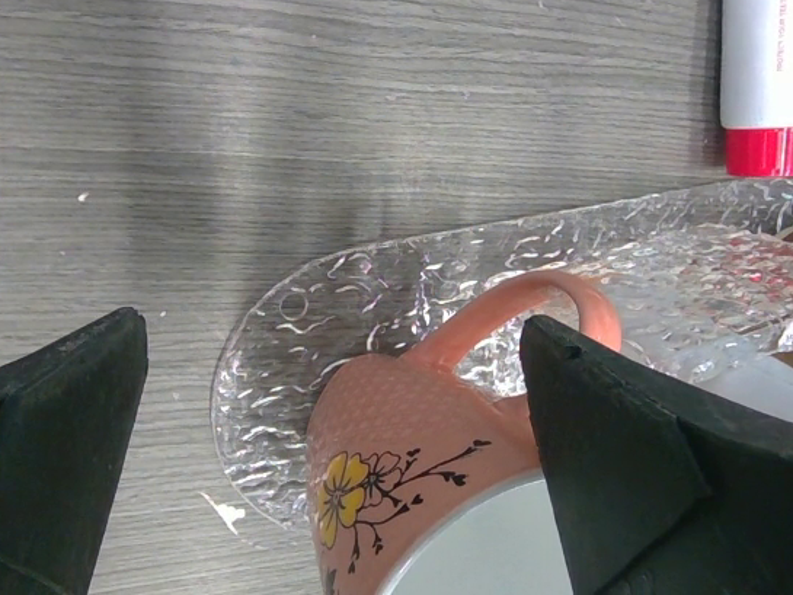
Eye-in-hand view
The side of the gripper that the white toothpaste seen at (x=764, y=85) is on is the right.
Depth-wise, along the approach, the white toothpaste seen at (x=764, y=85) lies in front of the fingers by 11.6 cm.
